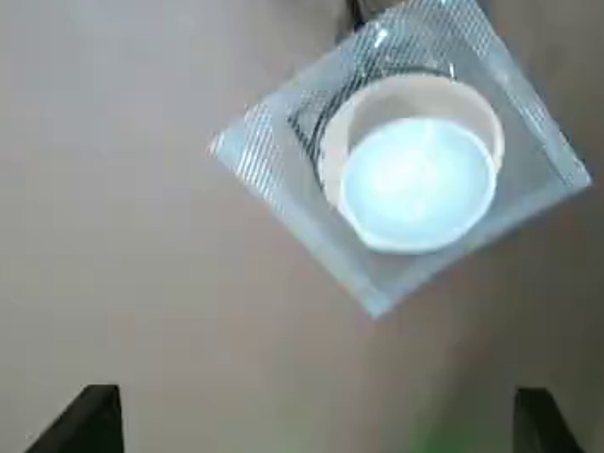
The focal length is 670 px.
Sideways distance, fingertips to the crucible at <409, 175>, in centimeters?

right: 2.7 centimetres

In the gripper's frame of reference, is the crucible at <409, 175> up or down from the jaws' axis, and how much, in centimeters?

up: 3.9 centimetres

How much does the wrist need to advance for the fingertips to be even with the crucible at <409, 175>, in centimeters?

around 11.8 centimetres

